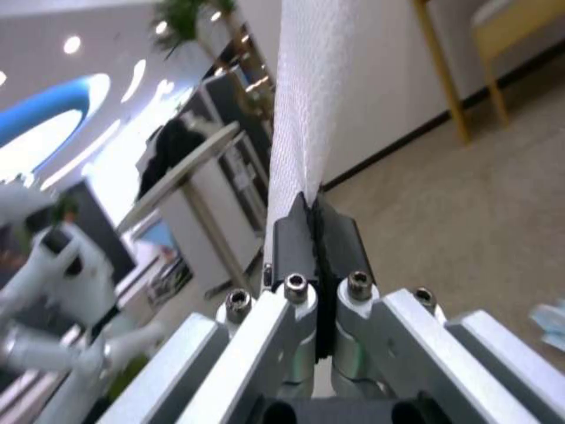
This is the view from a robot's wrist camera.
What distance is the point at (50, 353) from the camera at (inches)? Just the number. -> 46.6
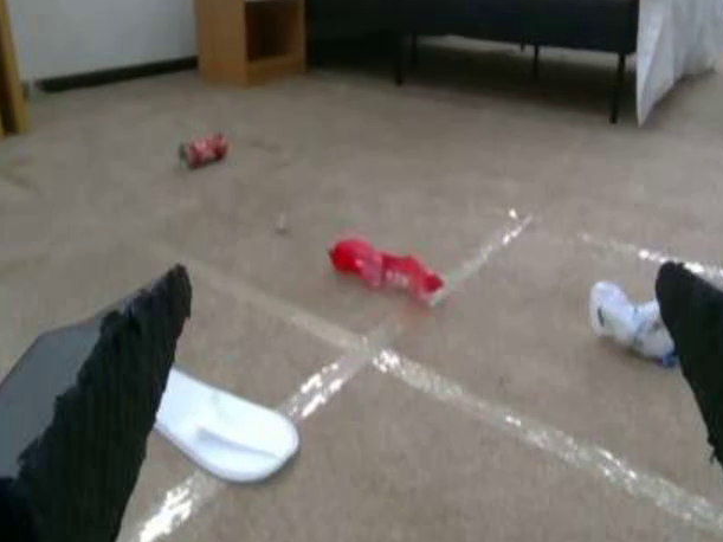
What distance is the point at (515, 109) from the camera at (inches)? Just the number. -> 88.7
